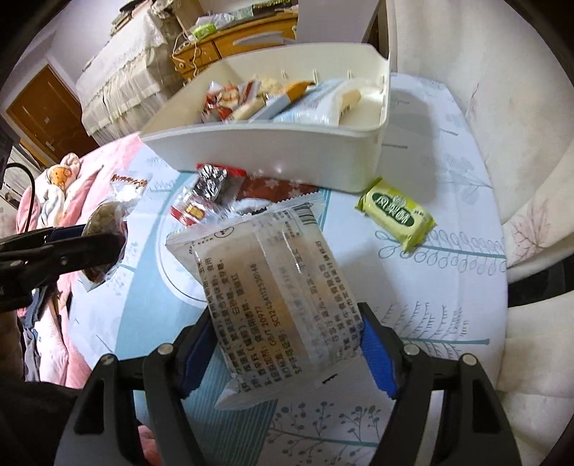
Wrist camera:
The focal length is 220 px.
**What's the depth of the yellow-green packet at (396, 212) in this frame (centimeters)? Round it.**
18 cm

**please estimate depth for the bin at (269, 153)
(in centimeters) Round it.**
19 cm

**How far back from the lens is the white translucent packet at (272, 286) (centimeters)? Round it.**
10 cm

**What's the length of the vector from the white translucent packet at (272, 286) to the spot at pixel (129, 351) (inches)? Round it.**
10 in

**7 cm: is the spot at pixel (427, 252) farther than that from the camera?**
yes

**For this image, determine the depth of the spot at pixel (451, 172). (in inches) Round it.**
8 in

